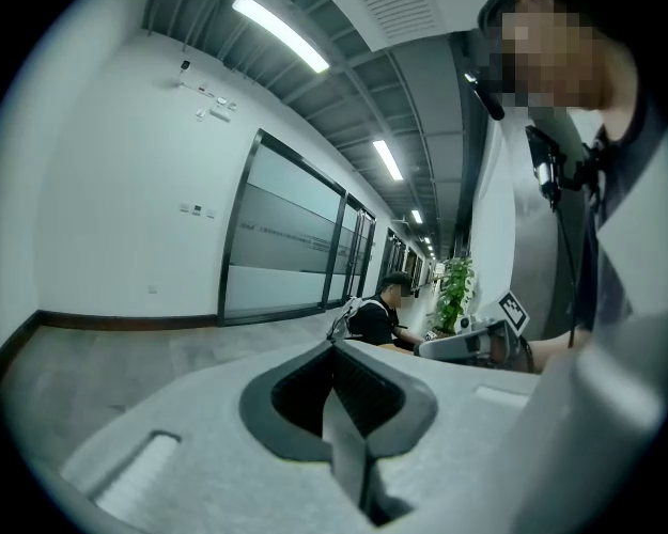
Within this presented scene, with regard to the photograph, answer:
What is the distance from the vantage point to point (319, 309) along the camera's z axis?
3.204m

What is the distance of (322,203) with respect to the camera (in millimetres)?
2872

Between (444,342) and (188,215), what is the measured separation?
2.108 meters

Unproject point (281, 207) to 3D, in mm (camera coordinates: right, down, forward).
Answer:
(-777, -882, 2244)

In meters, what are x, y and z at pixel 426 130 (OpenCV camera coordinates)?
(1.291, -1.872, 1.633)

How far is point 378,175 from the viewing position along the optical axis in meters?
3.569

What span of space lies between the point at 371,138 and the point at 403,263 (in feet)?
11.606

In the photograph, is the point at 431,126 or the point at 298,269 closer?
the point at 431,126

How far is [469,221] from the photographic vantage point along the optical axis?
3.810m

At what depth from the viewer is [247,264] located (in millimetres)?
1988

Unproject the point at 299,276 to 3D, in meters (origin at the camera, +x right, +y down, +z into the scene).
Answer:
(-0.593, 0.159, 2.756)

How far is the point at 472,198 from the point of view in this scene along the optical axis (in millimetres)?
3031

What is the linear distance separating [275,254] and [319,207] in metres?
1.204

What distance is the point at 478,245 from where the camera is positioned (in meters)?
2.360

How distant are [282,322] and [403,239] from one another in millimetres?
4304

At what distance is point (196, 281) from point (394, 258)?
15.898 feet

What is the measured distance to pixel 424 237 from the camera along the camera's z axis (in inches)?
189.25

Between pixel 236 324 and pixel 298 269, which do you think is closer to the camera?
pixel 236 324

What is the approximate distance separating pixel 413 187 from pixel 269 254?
11.722 ft

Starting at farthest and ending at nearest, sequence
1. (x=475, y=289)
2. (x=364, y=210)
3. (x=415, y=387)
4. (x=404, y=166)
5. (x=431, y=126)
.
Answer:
(x=364, y=210)
(x=404, y=166)
(x=475, y=289)
(x=431, y=126)
(x=415, y=387)

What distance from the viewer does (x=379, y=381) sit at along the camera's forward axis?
0.063 metres

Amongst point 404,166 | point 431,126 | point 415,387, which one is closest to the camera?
point 415,387

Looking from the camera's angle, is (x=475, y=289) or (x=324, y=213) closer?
(x=475, y=289)
